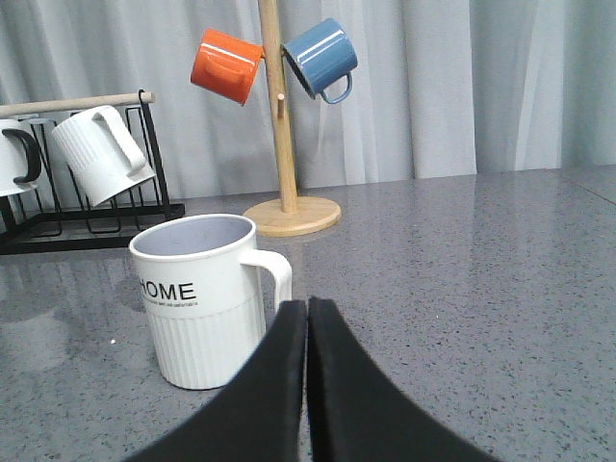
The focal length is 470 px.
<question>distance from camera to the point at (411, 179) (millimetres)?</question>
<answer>745 mm.</answer>
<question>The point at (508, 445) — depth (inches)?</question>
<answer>9.9 in.</answer>
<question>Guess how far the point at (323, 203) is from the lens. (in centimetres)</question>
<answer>65.1 cm.</answer>
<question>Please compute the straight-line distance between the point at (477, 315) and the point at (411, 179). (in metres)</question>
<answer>0.399 m.</answer>
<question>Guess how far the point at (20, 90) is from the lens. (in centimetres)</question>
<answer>77.0 cm.</answer>
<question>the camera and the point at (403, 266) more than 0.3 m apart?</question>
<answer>Yep.</answer>
